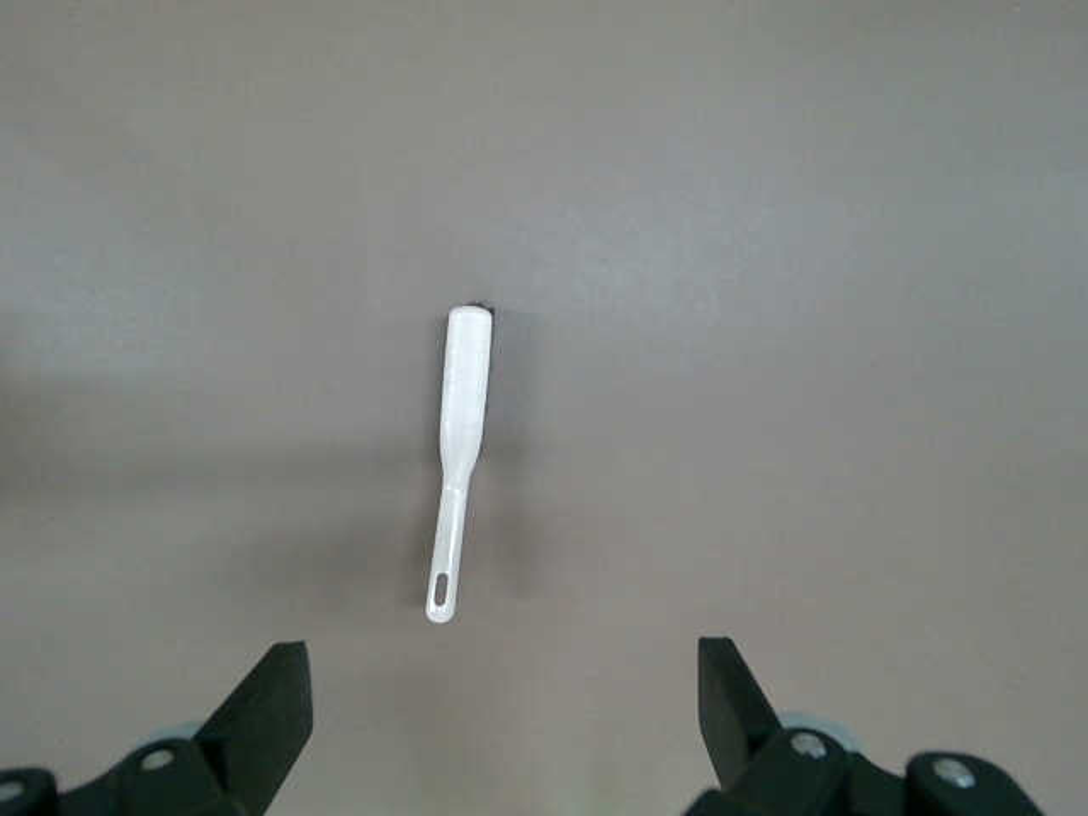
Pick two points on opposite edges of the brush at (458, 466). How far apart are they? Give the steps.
Physical span ~ 27.5 cm
Opposite edges: (447, 620), (471, 307)
Span in pixels = sqrt((471 - 447)**2 + (620 - 307)**2) = 314 px
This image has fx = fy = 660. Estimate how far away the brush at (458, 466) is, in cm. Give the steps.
Depth = focal length * physical span / span in pixels = 660 * 27.5 / 314 = 57.8 cm
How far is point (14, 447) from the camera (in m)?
0.63
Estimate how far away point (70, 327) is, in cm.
61.5
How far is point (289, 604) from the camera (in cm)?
65.1
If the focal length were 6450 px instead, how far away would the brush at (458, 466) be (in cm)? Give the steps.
Depth = focal length * physical span / span in pixels = 6450 * 27.5 / 314 = 564.9 cm
